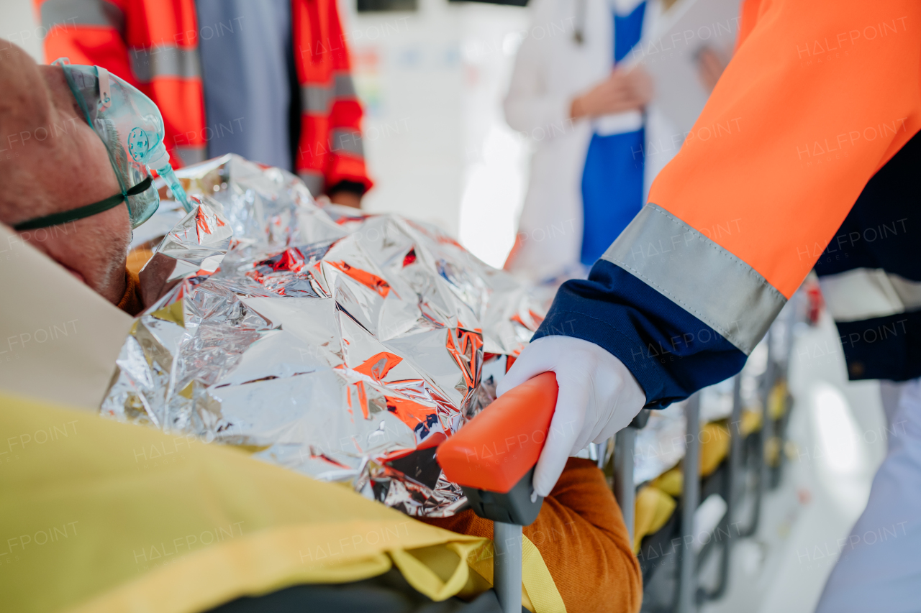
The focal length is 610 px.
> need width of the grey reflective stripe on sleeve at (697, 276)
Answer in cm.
5.9 cm
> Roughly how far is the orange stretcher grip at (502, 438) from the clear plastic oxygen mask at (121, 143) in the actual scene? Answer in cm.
42.3 cm
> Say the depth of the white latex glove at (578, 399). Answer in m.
0.479 m
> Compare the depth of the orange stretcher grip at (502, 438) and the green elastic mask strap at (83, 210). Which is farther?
The green elastic mask strap
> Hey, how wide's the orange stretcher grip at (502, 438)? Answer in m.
0.051 m
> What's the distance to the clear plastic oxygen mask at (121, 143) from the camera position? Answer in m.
0.541 m
